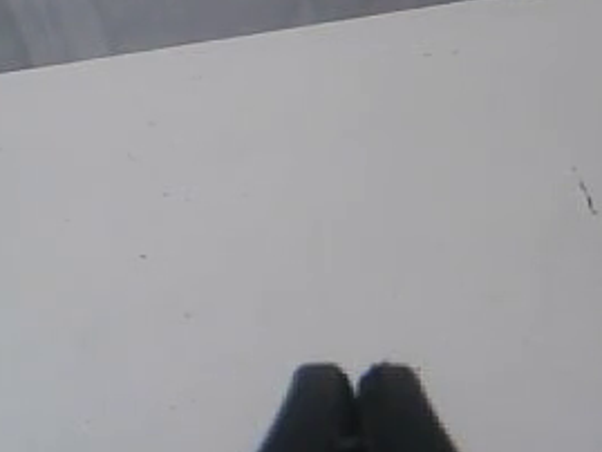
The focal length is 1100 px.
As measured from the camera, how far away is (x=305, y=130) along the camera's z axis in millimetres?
582

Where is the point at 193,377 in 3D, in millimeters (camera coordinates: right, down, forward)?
(-39, 55, 410)

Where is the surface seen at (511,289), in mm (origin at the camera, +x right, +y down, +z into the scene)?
(80, 24, 419)

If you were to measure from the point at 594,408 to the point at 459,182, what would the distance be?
16.5 centimetres

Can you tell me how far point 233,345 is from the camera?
42.2cm

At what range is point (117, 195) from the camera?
553 mm

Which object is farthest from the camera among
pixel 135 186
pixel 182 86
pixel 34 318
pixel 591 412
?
pixel 182 86

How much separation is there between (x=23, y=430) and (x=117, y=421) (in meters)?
0.035

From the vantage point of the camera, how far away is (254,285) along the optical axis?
1.498 feet

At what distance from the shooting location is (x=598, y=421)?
1.147 feet

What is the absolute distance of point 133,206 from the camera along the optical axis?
540mm

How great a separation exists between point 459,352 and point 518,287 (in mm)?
44

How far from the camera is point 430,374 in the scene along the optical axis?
0.385 metres

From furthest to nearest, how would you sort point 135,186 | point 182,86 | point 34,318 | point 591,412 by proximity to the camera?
1. point 182,86
2. point 135,186
3. point 34,318
4. point 591,412

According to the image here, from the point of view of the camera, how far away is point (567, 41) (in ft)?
2.048

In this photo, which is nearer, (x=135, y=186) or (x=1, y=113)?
(x=135, y=186)

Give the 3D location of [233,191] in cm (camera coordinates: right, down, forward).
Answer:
(-3.3, -1.7, 53.5)

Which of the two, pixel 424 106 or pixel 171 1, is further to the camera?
pixel 171 1

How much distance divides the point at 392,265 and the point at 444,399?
0.292 ft

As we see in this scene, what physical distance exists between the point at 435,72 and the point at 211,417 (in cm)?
29.9

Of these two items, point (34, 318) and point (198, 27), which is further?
point (198, 27)

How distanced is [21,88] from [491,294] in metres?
0.411

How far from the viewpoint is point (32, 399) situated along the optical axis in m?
0.417
